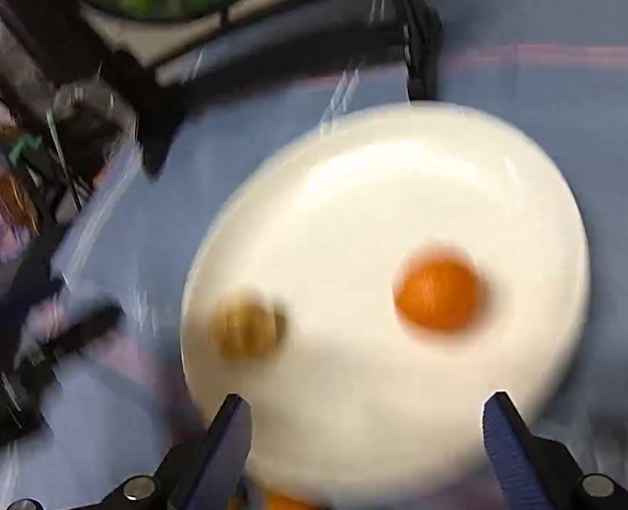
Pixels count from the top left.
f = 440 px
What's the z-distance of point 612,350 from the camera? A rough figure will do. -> Around 17 centimeters
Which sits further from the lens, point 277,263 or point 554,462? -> Point 277,263
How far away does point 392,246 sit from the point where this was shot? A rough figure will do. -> Around 27 centimeters
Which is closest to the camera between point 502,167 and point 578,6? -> Point 502,167
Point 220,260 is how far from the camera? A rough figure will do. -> Around 32 centimeters
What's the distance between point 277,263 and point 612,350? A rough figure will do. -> Around 22 centimeters
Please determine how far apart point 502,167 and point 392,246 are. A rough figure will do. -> Around 8 centimeters
